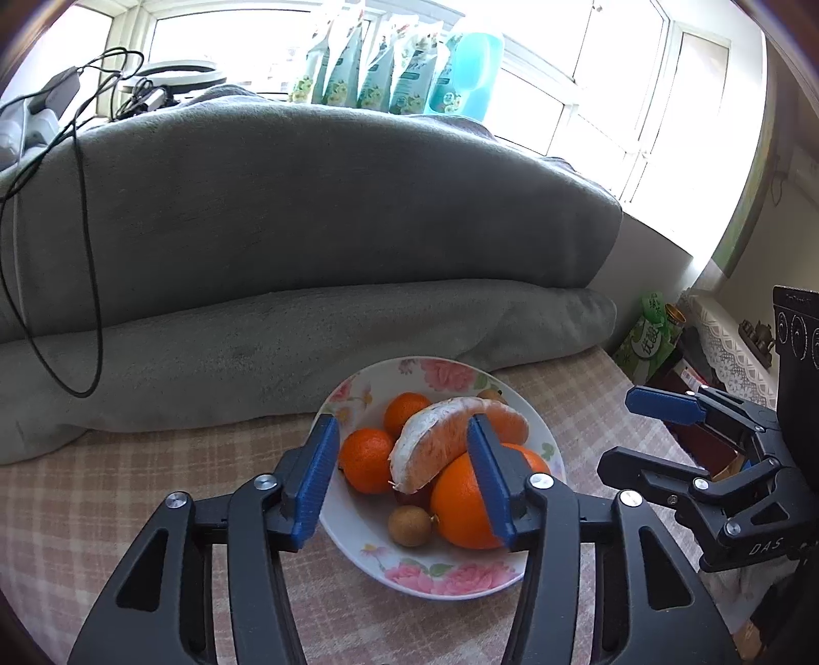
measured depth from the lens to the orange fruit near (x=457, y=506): 6 in
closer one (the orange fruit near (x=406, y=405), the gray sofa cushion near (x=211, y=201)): The gray sofa cushion
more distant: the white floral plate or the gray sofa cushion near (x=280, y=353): The gray sofa cushion
